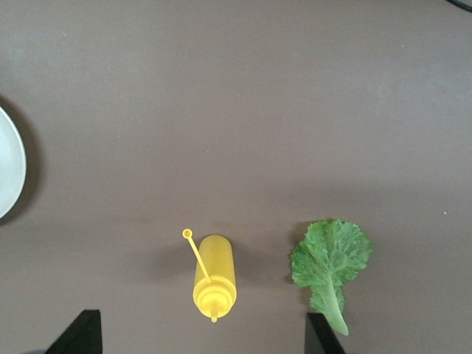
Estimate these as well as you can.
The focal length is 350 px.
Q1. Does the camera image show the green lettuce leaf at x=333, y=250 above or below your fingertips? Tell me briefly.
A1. In the camera image, the green lettuce leaf at x=333, y=250 is above the fingertips.

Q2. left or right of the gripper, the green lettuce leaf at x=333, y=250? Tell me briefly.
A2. Right, judging by the image.

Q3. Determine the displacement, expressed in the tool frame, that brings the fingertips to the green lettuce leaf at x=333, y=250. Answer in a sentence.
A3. In the gripper's frame, the offset from the fingertips to the green lettuce leaf at x=333, y=250 is 16.5 centimetres to the right, 6.2 centimetres down and 33.2 centimetres forward.

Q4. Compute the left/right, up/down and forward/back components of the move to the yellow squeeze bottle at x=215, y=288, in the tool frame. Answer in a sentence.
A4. Go 0.2 centimetres to the left, 6.3 centimetres down and 19.5 centimetres forward.

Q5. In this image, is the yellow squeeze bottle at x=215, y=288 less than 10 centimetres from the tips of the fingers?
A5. no

